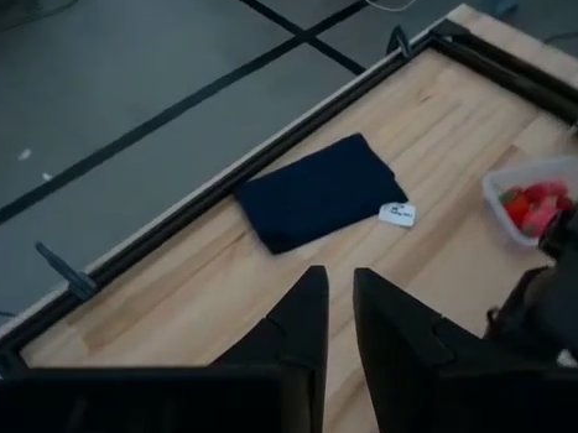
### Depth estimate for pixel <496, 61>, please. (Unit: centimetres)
77.4 cm

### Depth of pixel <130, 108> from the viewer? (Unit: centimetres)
190.8 cm

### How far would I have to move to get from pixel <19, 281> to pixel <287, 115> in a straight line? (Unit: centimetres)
127.0 cm

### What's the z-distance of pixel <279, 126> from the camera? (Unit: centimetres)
186.6 cm

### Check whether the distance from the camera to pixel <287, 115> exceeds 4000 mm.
No

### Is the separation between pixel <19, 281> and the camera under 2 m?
Yes

